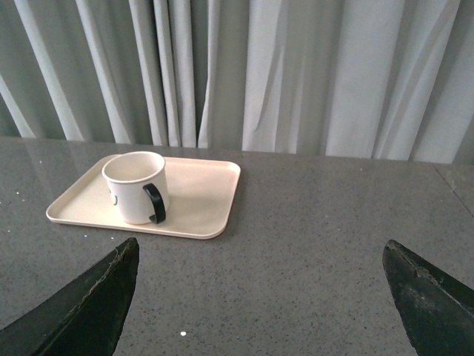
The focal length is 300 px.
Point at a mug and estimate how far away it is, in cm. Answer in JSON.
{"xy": [149, 189], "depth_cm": 42.8}
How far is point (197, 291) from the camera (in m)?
0.37
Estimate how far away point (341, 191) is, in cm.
55.8
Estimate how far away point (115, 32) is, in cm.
61.9
